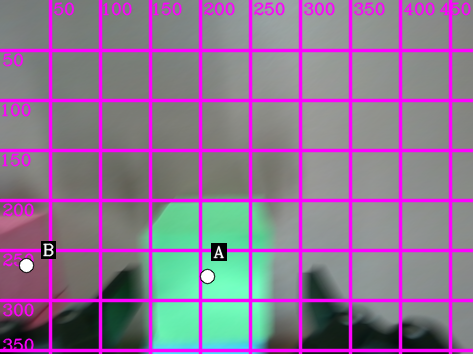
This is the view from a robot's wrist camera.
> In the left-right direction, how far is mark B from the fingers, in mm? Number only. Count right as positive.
-114
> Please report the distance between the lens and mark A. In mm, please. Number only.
127
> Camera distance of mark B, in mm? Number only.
166
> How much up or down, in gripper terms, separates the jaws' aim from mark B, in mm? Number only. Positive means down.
-12
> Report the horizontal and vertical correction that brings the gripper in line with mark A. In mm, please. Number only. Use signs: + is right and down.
[-4, -22]
